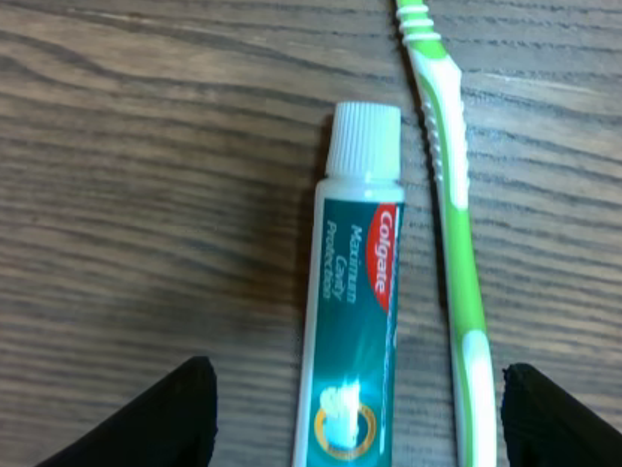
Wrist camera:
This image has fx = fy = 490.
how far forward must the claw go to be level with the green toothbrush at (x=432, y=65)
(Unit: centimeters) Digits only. 5.0
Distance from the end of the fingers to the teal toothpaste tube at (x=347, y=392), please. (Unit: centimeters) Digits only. 1.9
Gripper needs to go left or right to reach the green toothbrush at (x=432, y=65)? right
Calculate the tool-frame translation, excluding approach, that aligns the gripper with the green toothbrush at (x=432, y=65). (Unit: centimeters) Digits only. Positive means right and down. [1.7, -5.2]
